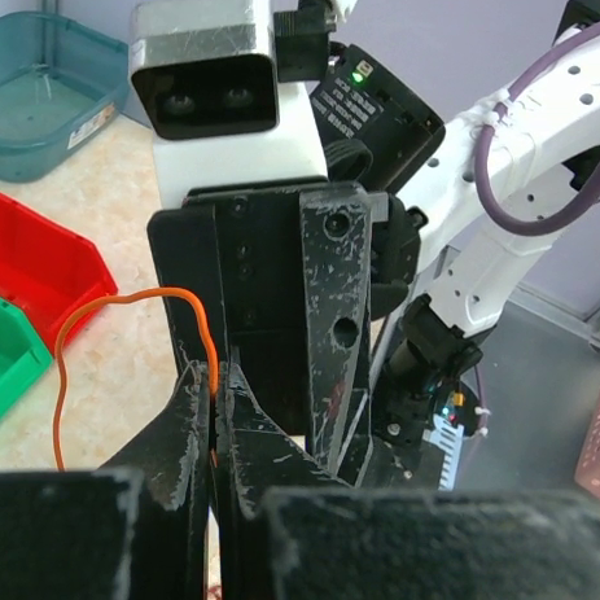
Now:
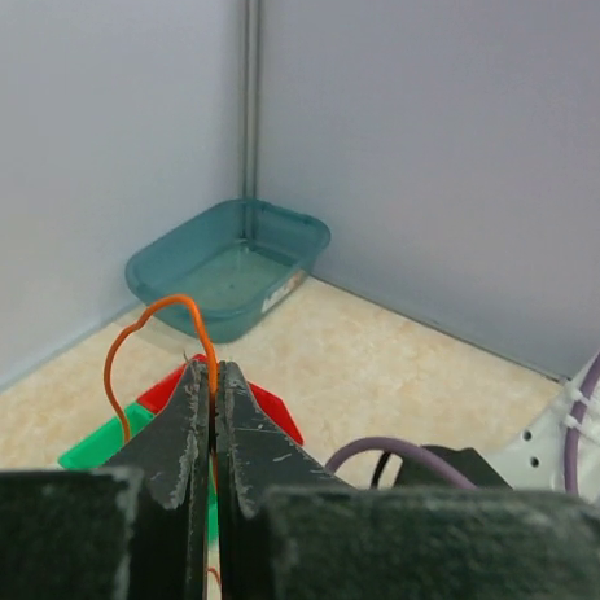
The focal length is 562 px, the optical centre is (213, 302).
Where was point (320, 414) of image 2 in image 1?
[135, 261]
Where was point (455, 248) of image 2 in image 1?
hidden
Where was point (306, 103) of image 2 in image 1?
out of view
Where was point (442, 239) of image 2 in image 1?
hidden
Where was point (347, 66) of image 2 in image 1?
out of view
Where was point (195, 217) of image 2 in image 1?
out of view
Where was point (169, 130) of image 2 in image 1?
out of view
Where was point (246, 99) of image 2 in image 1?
out of view
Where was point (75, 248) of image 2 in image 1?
out of view
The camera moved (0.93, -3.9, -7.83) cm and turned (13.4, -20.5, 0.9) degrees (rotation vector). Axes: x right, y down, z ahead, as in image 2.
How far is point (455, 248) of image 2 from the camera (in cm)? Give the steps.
Match in image 1: hidden, so can't triangulate
Estimated depth ≈ 91.0 cm
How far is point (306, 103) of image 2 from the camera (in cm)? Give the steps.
Match in image 1: out of view, so can't triangulate
Estimated depth ≈ 96.8 cm
